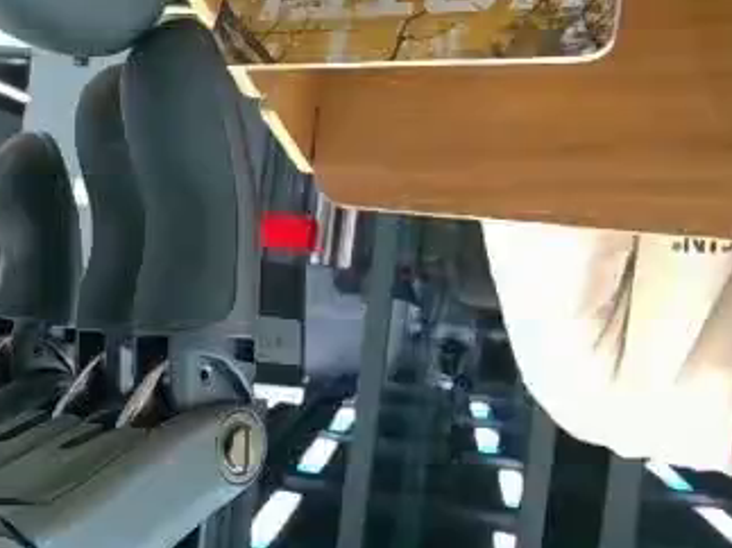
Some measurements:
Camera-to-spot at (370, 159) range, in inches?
9.4 inches
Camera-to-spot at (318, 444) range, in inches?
141.3 inches
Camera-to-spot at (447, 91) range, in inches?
9.2 inches
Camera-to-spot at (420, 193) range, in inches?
9.3 inches
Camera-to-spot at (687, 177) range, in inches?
8.6 inches
